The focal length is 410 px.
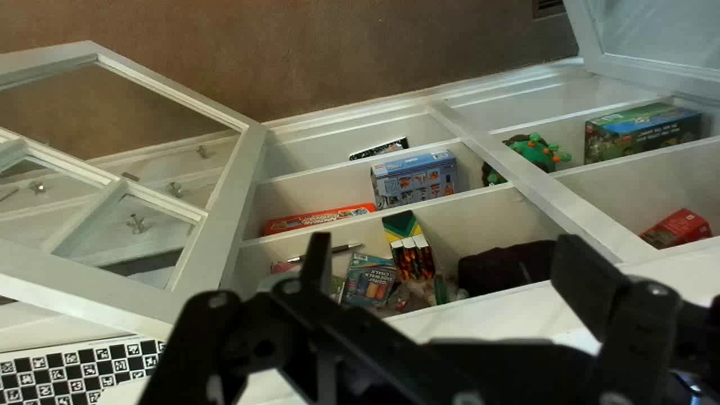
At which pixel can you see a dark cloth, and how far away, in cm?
[500, 266], 75.3 cm

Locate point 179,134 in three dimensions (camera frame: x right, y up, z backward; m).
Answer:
(-0.575, 0.218, -1.290)

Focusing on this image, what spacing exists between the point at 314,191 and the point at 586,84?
0.904 m

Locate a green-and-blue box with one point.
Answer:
(642, 135)

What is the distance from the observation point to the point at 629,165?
76.1 cm

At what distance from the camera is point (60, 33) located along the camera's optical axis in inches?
46.16

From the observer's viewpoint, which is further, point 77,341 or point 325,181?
point 325,181

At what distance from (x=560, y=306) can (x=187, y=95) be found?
3.484ft

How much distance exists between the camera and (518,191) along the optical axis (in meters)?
0.749

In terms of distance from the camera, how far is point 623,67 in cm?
113.7

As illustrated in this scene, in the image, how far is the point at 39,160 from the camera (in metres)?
0.581

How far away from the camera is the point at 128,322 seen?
16.94 inches

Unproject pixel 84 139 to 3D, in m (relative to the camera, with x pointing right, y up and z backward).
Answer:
(-0.859, 0.199, -1.271)

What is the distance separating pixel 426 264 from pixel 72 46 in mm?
966

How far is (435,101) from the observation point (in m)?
1.243

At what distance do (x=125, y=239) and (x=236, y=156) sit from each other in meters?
0.350

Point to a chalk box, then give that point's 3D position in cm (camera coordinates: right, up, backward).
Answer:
(368, 282), at (1.0, -14.4, -75.7)

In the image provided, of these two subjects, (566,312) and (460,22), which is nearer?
(566,312)

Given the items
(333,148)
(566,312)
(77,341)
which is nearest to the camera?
(566,312)

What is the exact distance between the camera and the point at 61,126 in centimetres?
124.6
